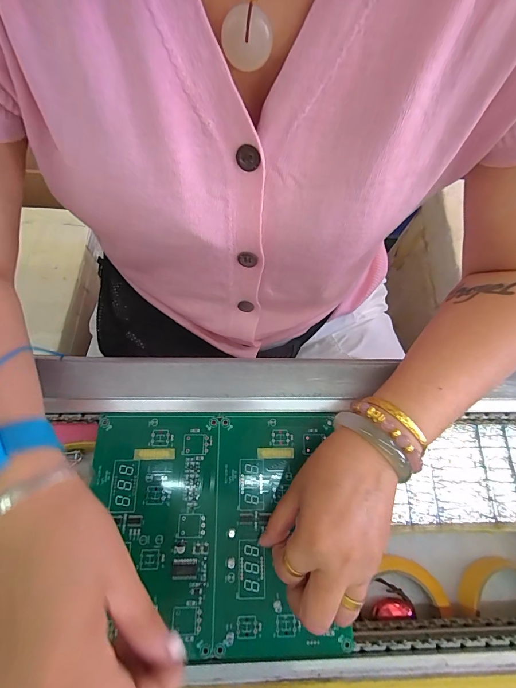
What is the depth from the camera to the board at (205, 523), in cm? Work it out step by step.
Edges: (96, 433), (330, 433)
Physical span across the view ~ 18.3 cm
Span in the image = 330 - 96 = 234 px
Focal length ~ 340 px
Distance from the camera = focal length * physical span / span in the image = 340 * 18.3 / 234 = 26.6 cm
